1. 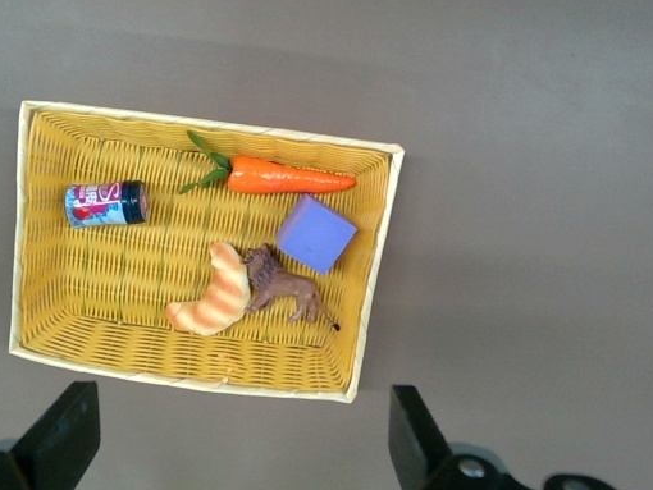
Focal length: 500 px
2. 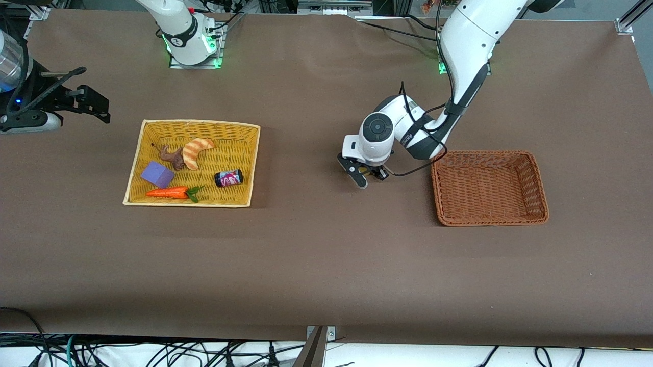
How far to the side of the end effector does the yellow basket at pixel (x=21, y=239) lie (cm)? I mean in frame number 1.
Left 26.1cm

